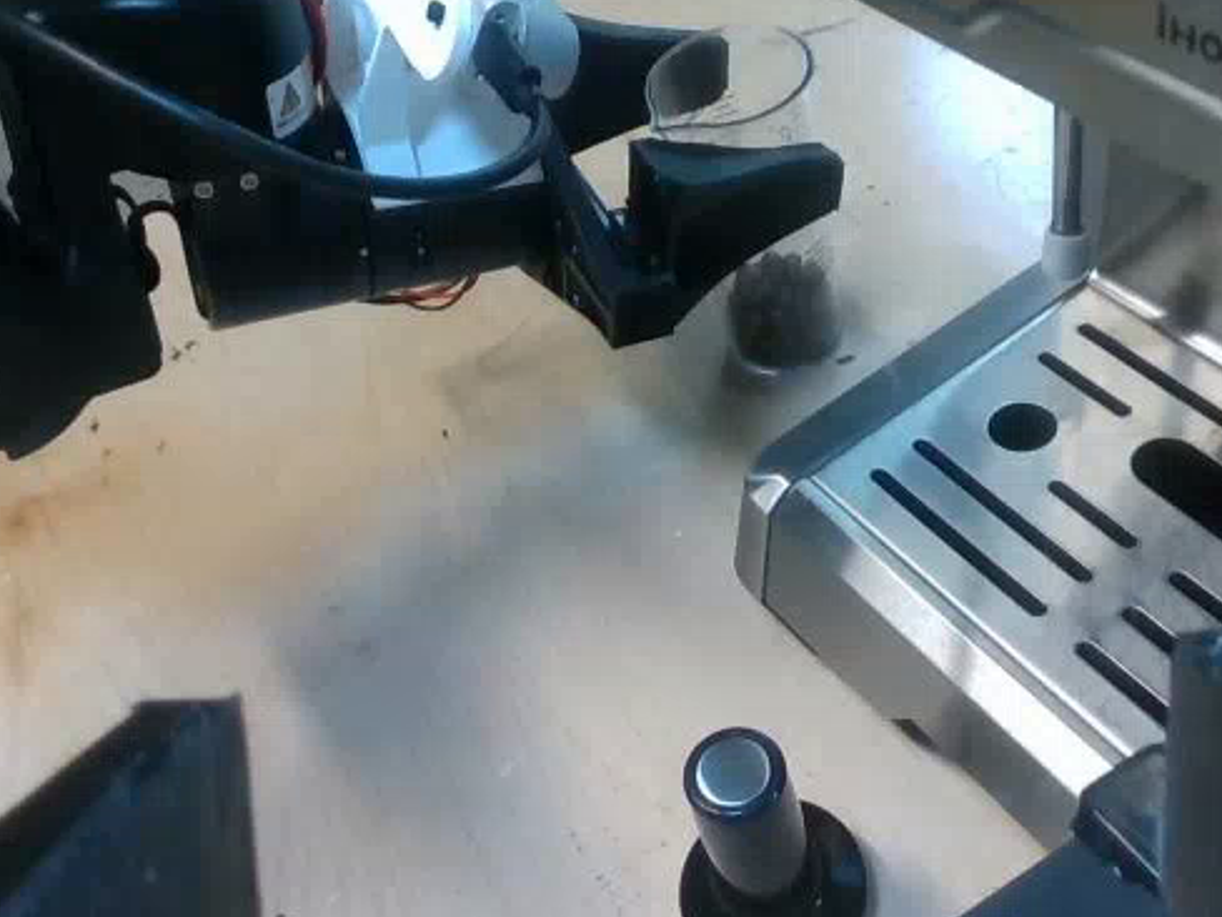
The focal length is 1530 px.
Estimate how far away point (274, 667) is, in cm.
50.0
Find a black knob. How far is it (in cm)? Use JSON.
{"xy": [775, 870], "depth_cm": 37.6}
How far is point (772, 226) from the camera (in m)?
0.458
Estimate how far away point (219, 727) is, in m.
0.103
